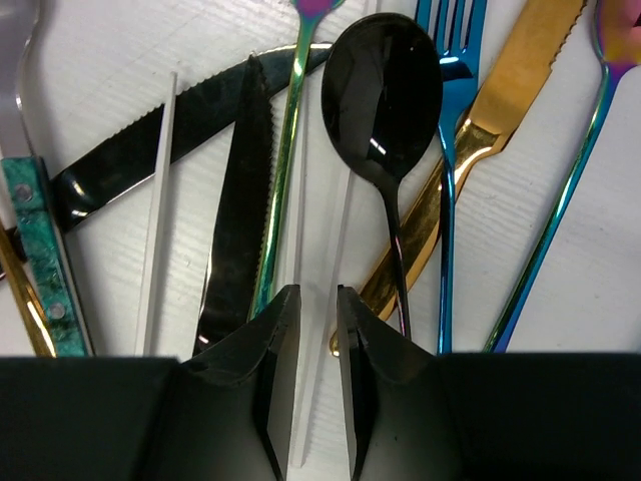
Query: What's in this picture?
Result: Black gripper fingers are over a white surface scattered with colorful metallic cutlery, including knives, a spoon and a fork, plus some thin pale sticks.
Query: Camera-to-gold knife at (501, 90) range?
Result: Around 135 millimetres
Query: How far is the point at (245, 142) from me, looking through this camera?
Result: Around 142 millimetres
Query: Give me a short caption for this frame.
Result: Gripper above mixed metallic cutlery on a white surface.
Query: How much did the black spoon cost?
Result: I can't tell its price from the photo.
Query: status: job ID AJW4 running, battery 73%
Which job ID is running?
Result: AJW4
